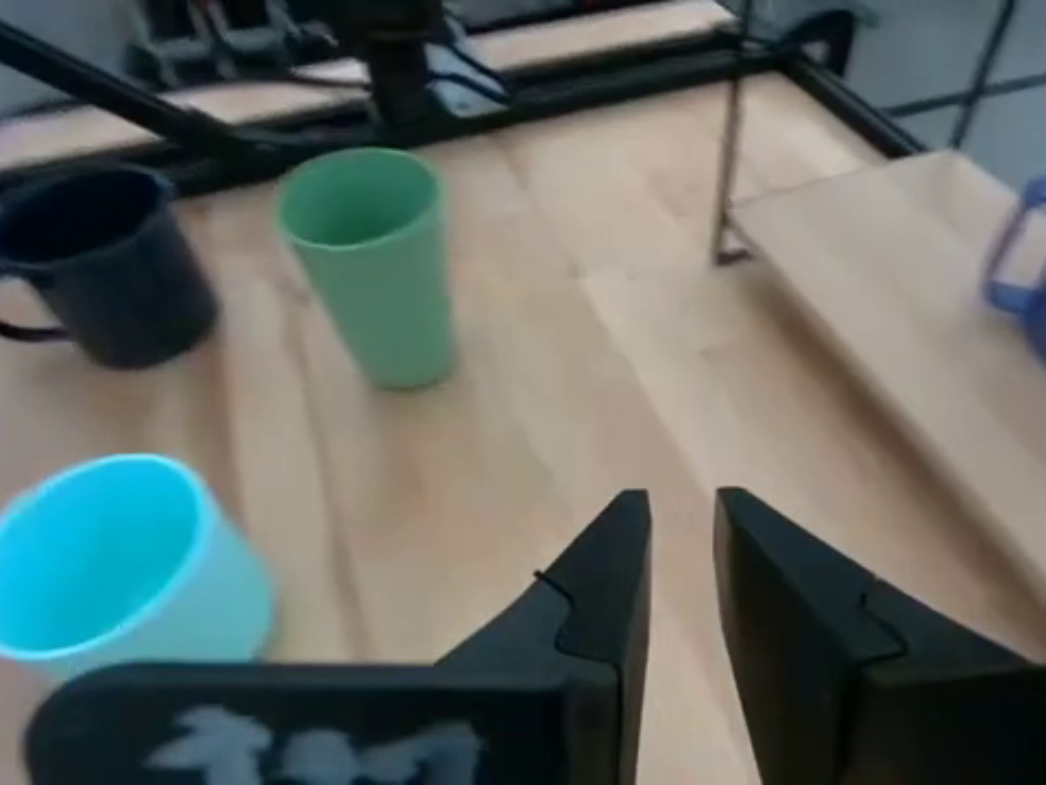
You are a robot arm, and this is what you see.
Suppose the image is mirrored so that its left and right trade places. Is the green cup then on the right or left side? right
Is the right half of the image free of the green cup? yes
